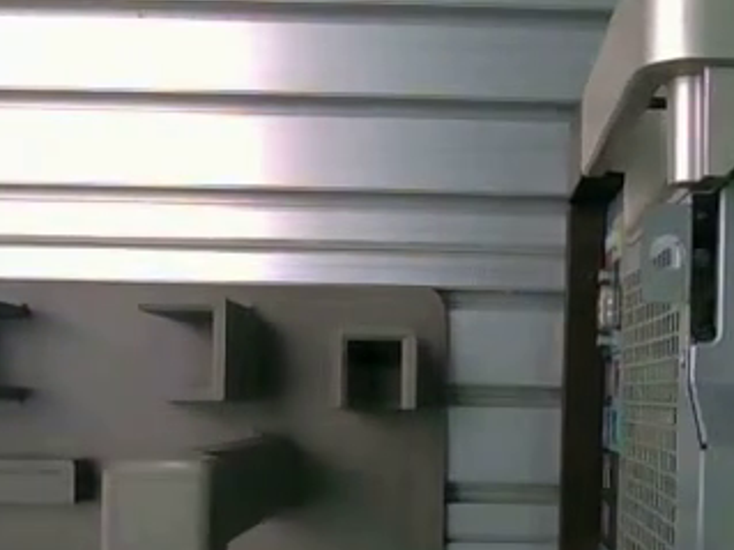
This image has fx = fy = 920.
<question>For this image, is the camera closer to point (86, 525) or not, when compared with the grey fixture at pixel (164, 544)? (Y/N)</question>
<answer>N</answer>
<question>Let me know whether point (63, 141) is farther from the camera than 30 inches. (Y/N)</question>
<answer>N</answer>
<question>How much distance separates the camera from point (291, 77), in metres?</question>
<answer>0.396 metres.</answer>
